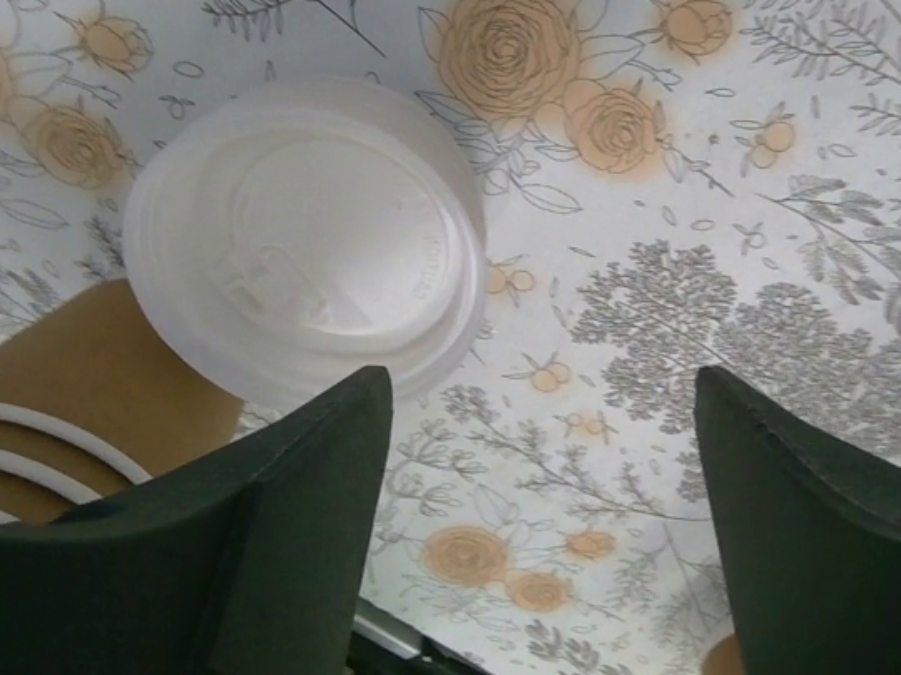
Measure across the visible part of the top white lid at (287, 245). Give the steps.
Physical size ≈ 9.4 cm
Edges: (128, 265), (480, 221)
Size in the image = √((480 − 128)² + (265 − 221)²) = 355 px
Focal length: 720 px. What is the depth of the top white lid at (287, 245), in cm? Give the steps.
Depth = focal length × physical size / size in the image = 720 × 9.4 / 355 = 19.1 cm
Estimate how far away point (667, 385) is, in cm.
27.6
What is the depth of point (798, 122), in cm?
22.7
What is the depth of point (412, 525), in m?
0.310
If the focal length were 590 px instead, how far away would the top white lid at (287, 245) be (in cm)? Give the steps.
Depth = focal length × physical size / size in the image = 590 × 9.4 / 355 = 15.6 cm
